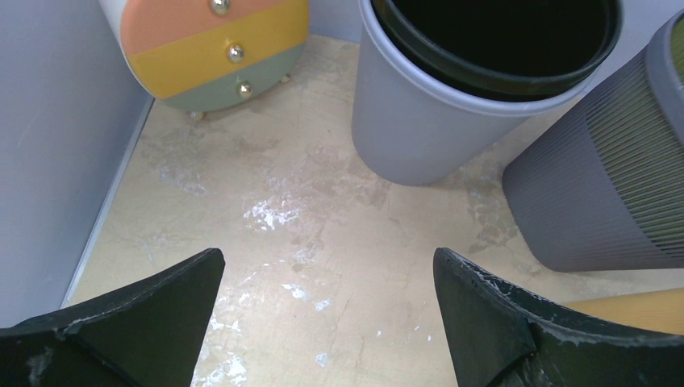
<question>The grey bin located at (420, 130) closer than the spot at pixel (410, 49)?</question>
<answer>no</answer>
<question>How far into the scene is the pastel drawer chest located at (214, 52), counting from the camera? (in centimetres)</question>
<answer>42.0 centimetres</answer>
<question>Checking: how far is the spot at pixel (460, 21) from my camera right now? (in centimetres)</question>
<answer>44.4 centimetres</answer>
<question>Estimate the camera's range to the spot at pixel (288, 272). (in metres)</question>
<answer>0.492 metres</answer>
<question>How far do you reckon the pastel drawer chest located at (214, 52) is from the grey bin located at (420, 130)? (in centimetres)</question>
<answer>26.7 centimetres</answer>
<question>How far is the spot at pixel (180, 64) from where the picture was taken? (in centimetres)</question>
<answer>41.0 centimetres</answer>
